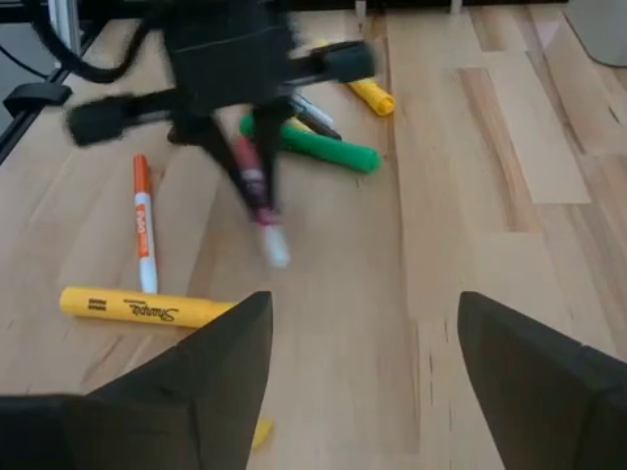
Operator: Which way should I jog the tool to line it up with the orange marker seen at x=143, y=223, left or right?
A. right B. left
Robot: B. left
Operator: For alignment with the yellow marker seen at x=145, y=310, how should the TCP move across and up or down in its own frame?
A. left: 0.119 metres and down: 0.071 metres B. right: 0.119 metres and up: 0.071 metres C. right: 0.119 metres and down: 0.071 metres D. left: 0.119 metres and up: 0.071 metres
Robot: A. left: 0.119 metres and down: 0.071 metres
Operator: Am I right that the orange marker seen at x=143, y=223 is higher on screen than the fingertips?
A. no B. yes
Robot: B. yes
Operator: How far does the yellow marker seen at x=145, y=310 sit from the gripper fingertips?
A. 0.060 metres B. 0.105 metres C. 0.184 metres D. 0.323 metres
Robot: C. 0.184 metres
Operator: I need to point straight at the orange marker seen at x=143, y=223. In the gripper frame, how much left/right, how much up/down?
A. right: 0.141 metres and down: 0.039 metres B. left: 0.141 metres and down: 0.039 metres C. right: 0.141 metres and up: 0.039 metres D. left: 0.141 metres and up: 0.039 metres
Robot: B. left: 0.141 metres and down: 0.039 metres
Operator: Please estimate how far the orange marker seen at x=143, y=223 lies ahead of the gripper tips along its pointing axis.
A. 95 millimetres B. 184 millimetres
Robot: B. 184 millimetres
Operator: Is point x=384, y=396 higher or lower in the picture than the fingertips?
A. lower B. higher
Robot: A. lower
